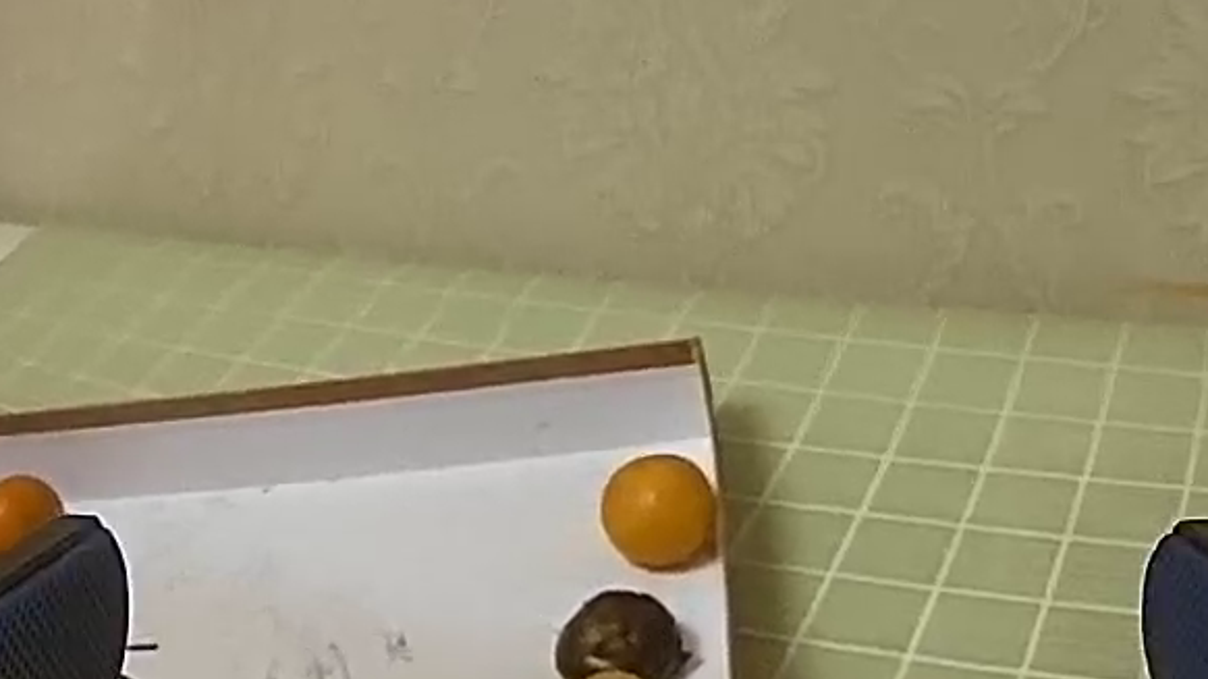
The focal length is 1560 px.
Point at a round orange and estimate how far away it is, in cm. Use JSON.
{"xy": [659, 507], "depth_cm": 51.5}
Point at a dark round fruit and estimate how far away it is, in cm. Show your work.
Location: (623, 630)
Opposite edges: (560, 632), (686, 644)
Size in pixels = √((686 − 560)² + (644 − 632)²) = 127 px
True size ≈ 4.0 cm
Distance from the camera = focal length × true size ÷ size in pixels = 1560 × 4.0 ÷ 127 = 49.1 cm
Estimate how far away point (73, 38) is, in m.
0.83
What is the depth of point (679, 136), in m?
0.70
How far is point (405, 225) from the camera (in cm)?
78.6
